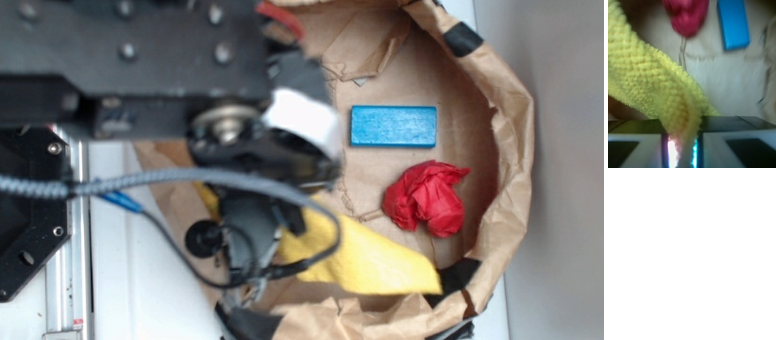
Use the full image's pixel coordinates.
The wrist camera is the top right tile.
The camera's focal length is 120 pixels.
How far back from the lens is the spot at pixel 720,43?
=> 15.4 centimetres
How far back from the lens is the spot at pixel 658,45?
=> 15.7 centimetres
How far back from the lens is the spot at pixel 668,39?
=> 15.6 centimetres
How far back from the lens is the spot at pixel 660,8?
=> 15.5 centimetres
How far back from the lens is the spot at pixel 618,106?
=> 16.6 centimetres
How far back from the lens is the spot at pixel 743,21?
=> 14.4 centimetres
